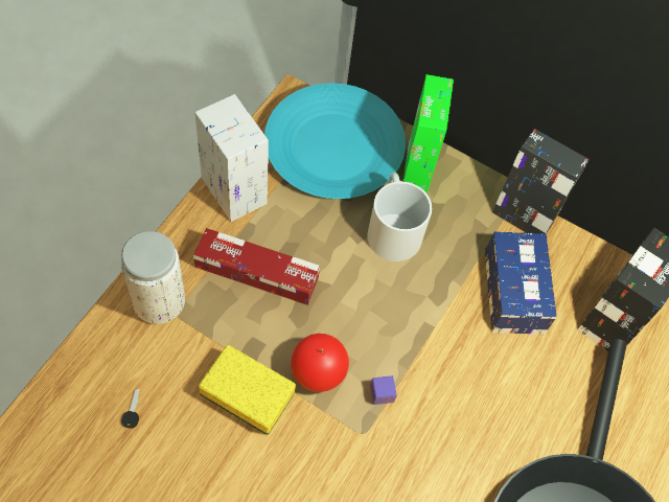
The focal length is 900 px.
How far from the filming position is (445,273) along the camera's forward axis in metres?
1.348

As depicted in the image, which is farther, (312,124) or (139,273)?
(312,124)

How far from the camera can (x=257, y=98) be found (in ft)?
8.443

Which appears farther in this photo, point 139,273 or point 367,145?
point 367,145

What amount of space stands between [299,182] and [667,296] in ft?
1.822

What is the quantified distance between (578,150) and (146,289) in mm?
894

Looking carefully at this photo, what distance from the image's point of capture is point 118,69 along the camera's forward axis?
101.89 inches

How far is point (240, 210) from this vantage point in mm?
1352

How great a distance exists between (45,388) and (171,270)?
0.815 feet

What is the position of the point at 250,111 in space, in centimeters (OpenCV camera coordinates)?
(-24.0, -39.8, 255.0)

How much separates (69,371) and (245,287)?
274 mm

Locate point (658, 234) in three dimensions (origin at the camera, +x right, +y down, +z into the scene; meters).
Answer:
(0.434, -0.022, 1.213)

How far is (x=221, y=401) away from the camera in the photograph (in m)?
1.195

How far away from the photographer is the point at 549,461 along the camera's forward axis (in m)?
1.181

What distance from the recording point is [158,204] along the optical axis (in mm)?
2380

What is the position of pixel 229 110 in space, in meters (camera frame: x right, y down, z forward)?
(-0.148, -0.198, 1.255)

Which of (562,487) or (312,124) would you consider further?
(312,124)

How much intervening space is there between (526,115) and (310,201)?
0.518 meters

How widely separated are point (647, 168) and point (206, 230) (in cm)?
81.7

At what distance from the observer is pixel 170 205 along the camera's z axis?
2381mm

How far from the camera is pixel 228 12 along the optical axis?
2.725 metres
